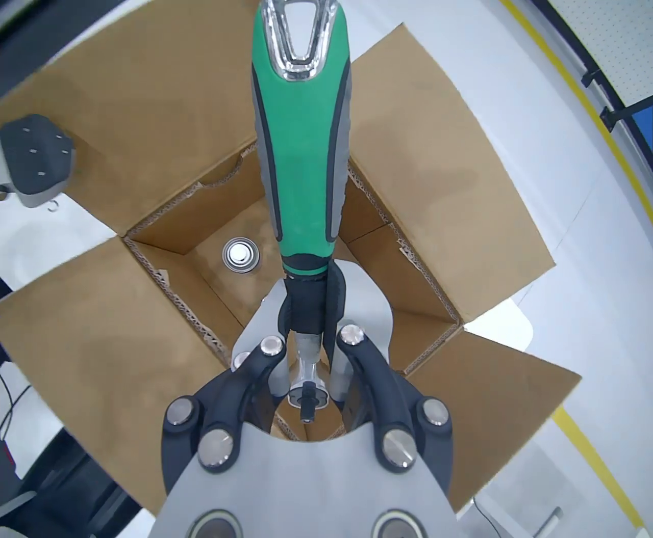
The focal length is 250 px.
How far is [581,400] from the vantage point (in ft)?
4.36

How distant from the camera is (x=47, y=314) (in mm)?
196

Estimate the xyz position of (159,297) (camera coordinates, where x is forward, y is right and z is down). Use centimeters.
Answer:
(23.3, -15.0, 2.1)

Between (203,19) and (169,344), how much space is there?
0.26 metres

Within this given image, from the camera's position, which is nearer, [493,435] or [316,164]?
[316,164]

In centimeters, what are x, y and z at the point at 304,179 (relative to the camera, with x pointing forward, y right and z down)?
(7.7, -0.5, -3.0)

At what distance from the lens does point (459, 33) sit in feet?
4.06

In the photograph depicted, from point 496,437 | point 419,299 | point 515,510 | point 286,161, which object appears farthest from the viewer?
point 515,510

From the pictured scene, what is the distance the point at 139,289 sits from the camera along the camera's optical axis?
227 millimetres

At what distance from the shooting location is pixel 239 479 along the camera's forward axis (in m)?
0.05

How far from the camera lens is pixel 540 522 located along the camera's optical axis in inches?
49.46

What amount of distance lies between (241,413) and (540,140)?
199.4 cm

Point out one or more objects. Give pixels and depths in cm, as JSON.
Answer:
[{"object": "small metal can", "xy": [240, 254], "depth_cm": 29.2}, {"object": "ratchet wrench", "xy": [301, 152], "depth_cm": 7.2}]

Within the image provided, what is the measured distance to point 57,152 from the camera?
0.14m

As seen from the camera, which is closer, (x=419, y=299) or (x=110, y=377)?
(x=110, y=377)

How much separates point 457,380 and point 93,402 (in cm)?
32.4

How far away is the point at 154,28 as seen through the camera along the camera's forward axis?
0.15 meters

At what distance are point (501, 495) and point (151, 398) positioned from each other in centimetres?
179.7
